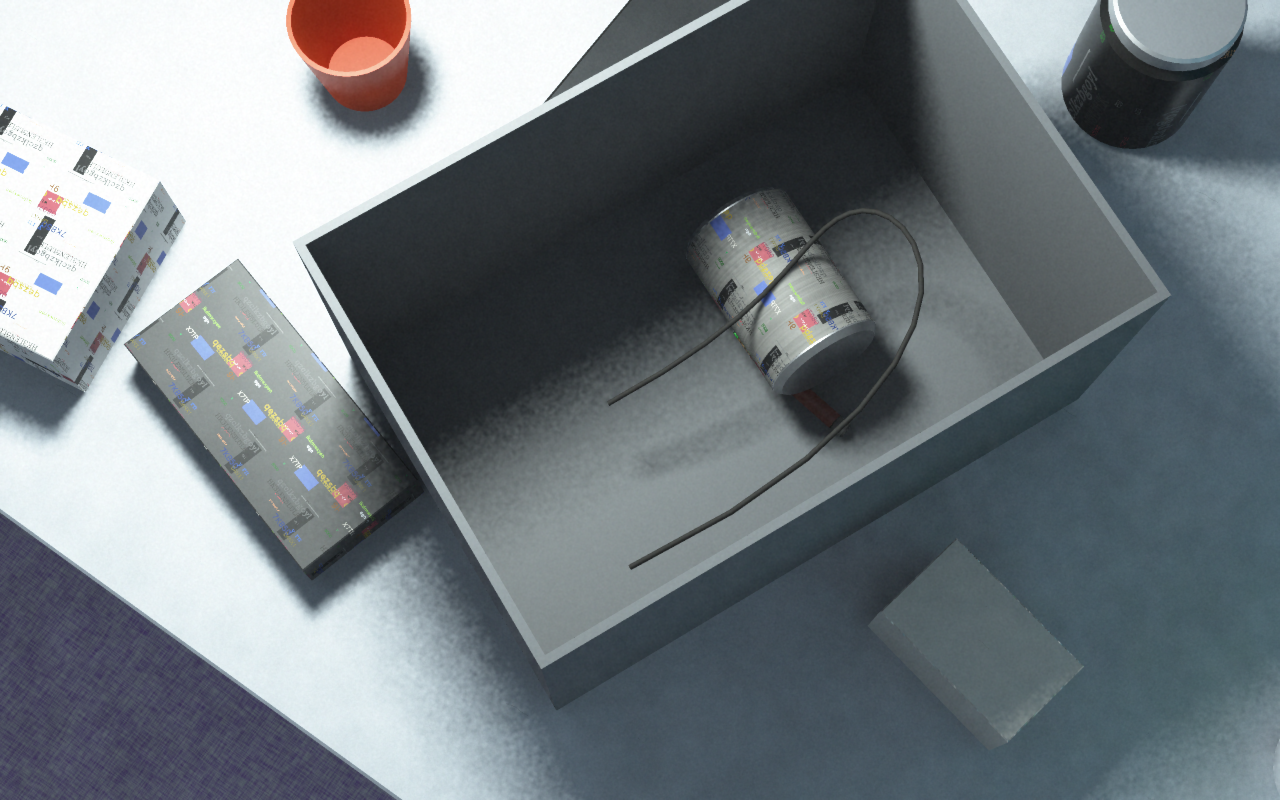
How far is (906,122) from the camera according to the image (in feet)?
4.096

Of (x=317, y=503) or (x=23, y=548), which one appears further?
(x=23, y=548)

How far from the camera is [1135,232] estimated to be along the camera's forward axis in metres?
1.272

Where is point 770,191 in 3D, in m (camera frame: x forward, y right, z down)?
(1.204, 0.079, -0.127)

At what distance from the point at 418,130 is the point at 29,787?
1.070 metres

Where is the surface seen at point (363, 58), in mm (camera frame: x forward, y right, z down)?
(1294, -181, -224)

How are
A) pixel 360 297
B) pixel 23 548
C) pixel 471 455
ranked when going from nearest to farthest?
1. pixel 360 297
2. pixel 471 455
3. pixel 23 548

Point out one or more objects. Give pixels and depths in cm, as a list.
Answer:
- can (801, 304): 117.2 cm

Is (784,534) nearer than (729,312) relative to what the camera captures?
Yes

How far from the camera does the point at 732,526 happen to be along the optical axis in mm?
1220

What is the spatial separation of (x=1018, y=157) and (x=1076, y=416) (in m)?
0.207

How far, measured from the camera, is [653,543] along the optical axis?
121.7 centimetres

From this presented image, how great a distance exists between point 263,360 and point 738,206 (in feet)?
0.999

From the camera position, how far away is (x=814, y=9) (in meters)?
1.139

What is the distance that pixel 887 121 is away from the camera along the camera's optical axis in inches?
50.43

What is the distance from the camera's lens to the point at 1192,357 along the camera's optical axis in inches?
49.27

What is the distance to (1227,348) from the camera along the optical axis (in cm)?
125.3

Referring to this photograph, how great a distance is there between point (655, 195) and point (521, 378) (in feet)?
0.487
